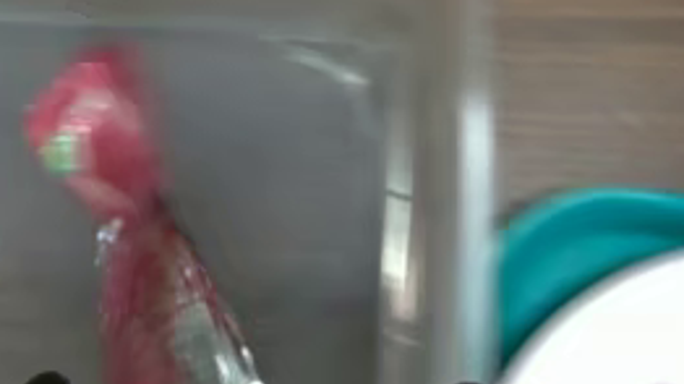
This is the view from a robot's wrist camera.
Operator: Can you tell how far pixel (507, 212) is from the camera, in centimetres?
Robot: I'd estimate 29.8 cm.
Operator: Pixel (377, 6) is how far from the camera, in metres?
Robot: Close to 0.291 m.
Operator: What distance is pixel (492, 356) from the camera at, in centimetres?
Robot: Its depth is about 28.9 cm.
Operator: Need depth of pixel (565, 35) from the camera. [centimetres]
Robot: It's roughly 30.2 cm from the lens.
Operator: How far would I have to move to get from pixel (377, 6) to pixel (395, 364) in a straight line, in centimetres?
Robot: I get 12.1 cm.
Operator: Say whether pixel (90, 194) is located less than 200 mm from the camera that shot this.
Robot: no
